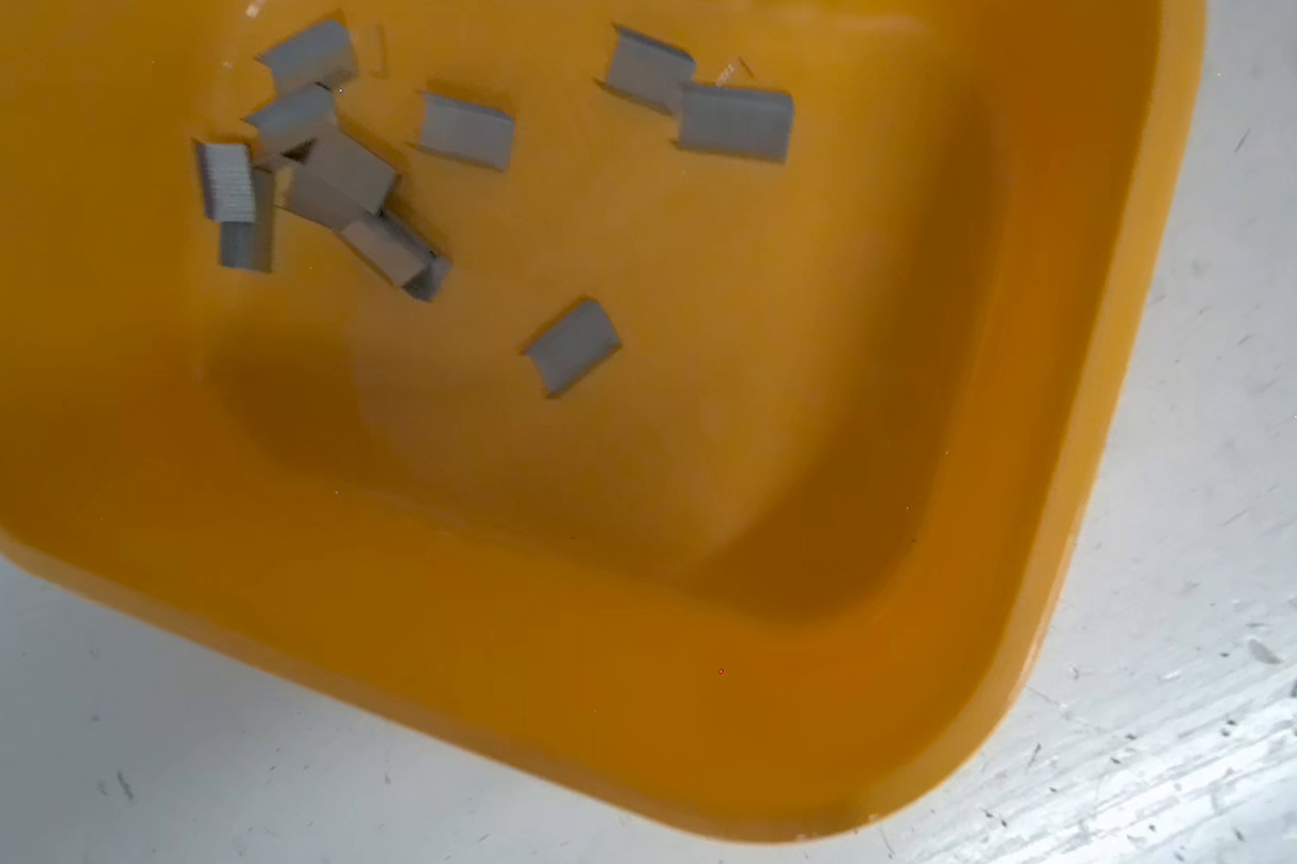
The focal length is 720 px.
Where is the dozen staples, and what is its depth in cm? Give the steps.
Location: (467, 130)
Endpoints: (422, 121), (513, 143)
Span in the image = sqrt((513 - 422)**2 + (143 - 121)**2) = 94 px
True span ~ 2.5 cm
Distance = focal length * true span / span in the image = 720 * 2.5 / 94 = 19.1 cm
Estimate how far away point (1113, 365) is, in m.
0.101
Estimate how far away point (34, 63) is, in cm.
16.8
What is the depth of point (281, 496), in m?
0.204
